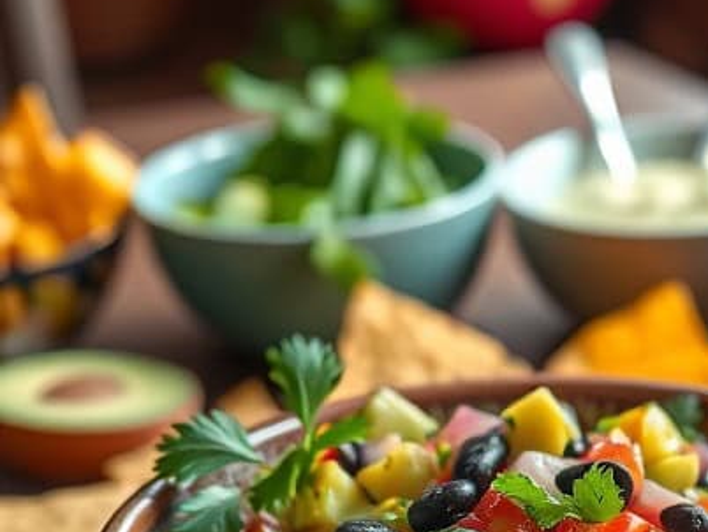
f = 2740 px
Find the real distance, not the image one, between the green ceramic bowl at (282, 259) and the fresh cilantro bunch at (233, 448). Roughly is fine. 10 inches
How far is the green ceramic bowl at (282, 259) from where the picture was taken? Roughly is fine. 37 inches
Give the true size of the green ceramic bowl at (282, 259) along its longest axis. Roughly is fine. 5 inches
